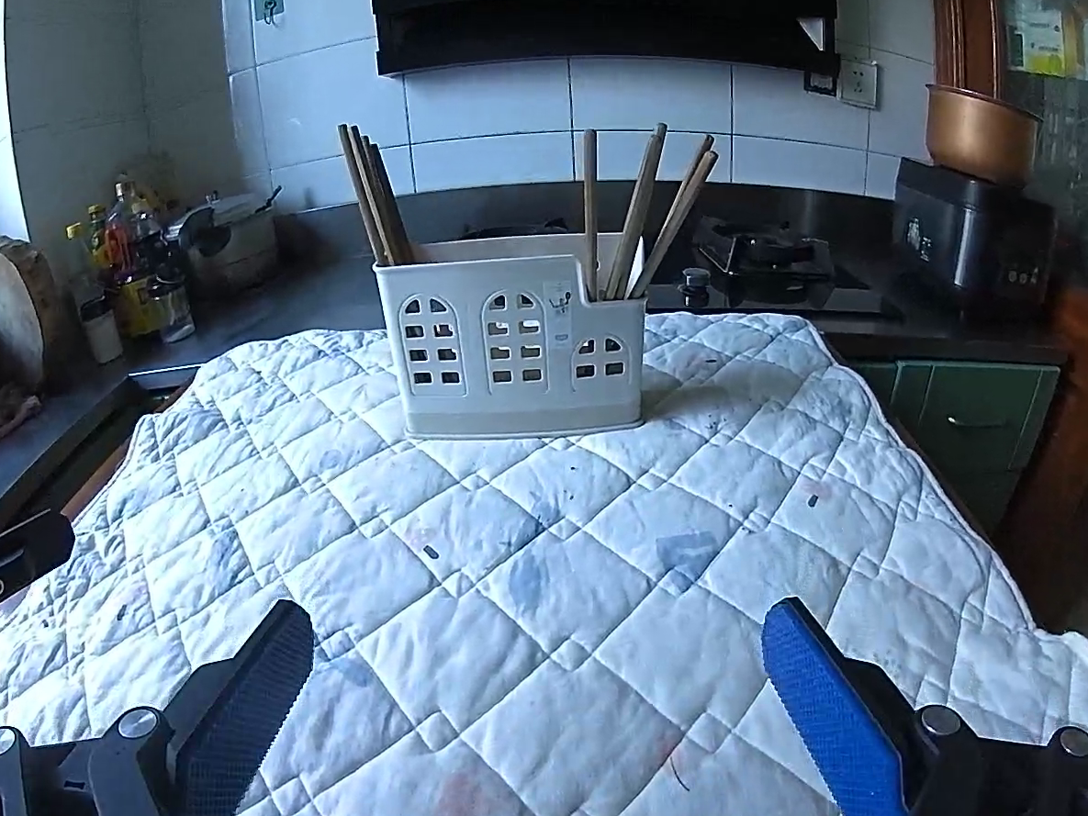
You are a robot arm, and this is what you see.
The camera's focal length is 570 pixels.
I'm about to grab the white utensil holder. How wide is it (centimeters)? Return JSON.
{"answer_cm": 18.7}
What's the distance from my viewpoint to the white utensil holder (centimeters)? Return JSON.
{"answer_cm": 39.6}
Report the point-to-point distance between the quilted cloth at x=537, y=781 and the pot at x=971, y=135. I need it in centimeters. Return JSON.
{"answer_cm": 101.4}
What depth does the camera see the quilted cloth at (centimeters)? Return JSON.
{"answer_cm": 21.0}
